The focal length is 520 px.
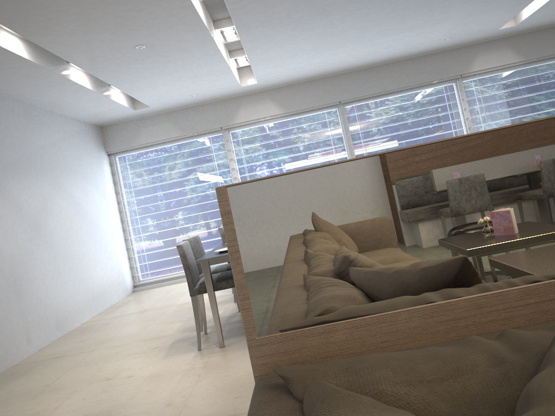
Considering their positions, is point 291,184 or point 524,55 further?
point 524,55

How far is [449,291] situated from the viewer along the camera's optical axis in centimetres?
107

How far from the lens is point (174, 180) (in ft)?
25.2

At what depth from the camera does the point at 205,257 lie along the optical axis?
12.2 feet

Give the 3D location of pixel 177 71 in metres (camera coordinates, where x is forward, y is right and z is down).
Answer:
(5.53, -1.09, -1.48)

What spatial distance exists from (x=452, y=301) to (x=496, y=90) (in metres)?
7.29

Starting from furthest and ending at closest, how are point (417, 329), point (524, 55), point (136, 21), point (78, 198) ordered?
point (524, 55), point (78, 198), point (136, 21), point (417, 329)

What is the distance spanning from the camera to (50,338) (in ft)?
17.0

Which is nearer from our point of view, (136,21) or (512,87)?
(136,21)

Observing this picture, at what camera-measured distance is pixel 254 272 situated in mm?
1086

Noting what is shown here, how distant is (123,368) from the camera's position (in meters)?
3.68

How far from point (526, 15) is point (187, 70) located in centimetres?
429

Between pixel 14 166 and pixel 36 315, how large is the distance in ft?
4.84

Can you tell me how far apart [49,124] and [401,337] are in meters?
5.85

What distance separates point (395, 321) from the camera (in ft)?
3.52

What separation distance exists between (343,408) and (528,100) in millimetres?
7851

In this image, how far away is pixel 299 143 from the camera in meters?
7.67

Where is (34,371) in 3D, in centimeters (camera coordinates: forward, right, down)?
(413, -191, 128)

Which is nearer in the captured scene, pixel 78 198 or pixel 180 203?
pixel 78 198

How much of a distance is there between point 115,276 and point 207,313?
8.56 feet

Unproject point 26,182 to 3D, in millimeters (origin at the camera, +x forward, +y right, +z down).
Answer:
(5233, -2562, -260)

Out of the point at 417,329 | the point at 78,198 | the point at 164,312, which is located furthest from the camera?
the point at 78,198

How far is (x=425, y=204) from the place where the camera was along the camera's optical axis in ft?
3.49
